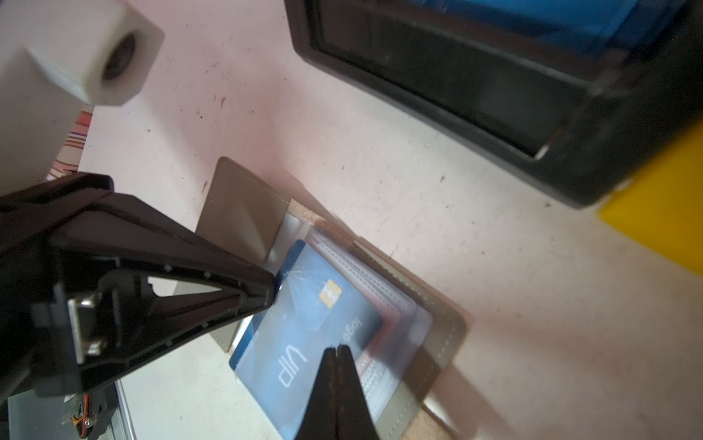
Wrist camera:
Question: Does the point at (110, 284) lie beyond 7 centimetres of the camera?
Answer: yes

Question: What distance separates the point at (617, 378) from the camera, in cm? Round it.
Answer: 7

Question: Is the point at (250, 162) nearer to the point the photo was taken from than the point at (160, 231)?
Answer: no

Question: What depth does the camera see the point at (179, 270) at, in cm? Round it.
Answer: 10

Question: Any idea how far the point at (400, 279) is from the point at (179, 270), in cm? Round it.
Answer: 9

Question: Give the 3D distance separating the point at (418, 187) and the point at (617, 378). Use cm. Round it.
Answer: 8

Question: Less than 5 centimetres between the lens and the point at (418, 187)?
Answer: no

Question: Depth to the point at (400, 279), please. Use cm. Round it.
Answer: 11

